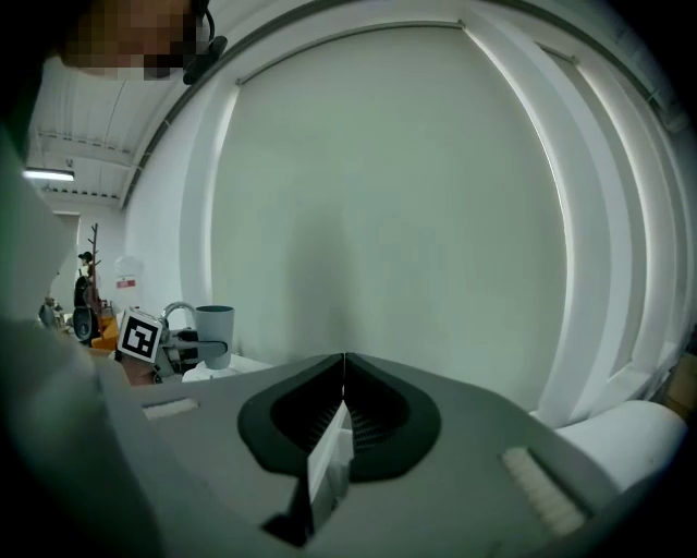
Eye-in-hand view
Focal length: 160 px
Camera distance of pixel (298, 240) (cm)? approx. 54.2cm
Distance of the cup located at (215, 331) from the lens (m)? approx. 0.242m
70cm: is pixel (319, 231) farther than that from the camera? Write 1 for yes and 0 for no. 0
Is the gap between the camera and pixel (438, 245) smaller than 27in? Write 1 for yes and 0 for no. 1
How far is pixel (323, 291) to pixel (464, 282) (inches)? approx. 16.7in
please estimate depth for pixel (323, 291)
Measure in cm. approx. 52.3cm
